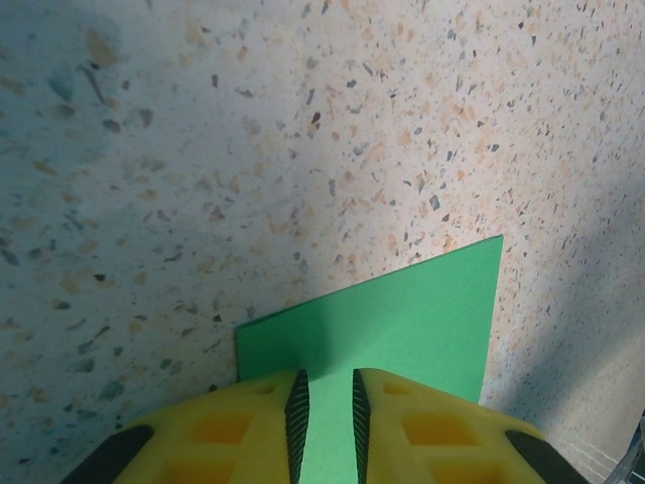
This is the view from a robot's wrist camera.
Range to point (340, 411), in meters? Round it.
0.11
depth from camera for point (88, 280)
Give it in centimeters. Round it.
6
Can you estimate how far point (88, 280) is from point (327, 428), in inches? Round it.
3
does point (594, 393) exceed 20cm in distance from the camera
yep
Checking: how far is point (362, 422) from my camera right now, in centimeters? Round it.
9
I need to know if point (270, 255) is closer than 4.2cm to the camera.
nope
